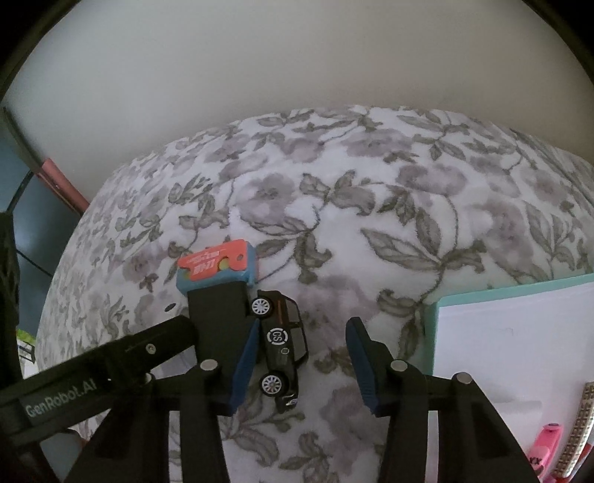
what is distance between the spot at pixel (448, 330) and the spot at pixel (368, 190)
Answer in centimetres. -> 12.5 cm
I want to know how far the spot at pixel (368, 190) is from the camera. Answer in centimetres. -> 17.8 cm
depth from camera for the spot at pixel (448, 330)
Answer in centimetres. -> 11.3 cm
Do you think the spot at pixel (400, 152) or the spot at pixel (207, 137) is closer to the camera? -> the spot at pixel (400, 152)
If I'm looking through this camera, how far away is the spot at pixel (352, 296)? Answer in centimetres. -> 14.6 cm
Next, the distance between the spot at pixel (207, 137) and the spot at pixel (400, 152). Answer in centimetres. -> 32.9 cm
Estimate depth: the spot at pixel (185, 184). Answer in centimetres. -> 28.0 cm
